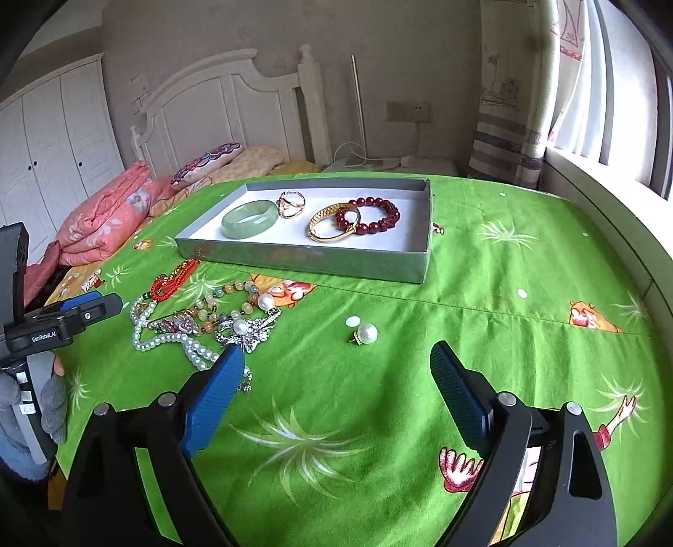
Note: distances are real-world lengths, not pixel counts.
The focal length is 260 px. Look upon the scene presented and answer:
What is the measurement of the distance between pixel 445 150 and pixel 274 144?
2.529ft

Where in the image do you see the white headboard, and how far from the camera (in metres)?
(218, 97), 0.973 metres

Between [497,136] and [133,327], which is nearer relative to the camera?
[133,327]

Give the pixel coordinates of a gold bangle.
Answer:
(332,223)

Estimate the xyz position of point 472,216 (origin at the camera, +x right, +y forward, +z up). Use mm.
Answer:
(165, 284, 77)

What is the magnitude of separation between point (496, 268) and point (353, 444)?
0.191 metres

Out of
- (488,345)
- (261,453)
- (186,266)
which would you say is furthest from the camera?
(186,266)

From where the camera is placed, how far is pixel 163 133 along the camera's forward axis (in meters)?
1.193

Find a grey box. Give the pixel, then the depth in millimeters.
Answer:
(303, 256), 224 millimeters

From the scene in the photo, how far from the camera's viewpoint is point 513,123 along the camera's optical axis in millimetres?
496

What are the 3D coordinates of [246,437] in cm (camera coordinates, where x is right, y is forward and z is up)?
(-5.5, 12.6, -9.5)

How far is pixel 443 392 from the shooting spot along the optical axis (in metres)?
0.092

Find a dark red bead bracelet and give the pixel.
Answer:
[372, 217]

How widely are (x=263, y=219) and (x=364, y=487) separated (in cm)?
28.6

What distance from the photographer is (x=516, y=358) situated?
5.43 inches

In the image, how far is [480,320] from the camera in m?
0.168

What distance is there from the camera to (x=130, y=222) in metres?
0.879

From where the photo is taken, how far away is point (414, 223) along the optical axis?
279 millimetres

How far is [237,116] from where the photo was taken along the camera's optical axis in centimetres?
103.1

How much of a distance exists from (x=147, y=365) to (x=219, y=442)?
107 mm

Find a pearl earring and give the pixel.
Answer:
(364, 334)

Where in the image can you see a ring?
(291,203)

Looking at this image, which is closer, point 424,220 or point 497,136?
point 424,220
